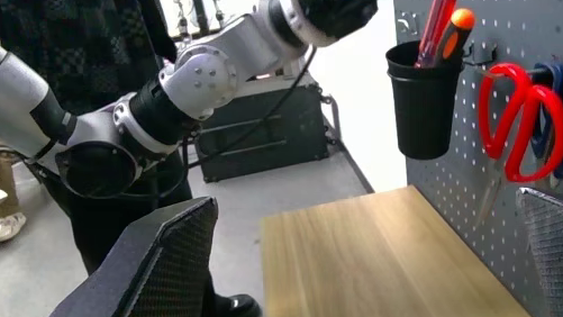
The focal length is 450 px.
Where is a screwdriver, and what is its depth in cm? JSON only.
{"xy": [459, 29], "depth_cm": 40.7}
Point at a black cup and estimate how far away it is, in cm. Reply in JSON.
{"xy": [423, 91], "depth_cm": 45.7}
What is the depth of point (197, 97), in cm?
39.3
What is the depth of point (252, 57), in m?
0.391
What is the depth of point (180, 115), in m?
0.405
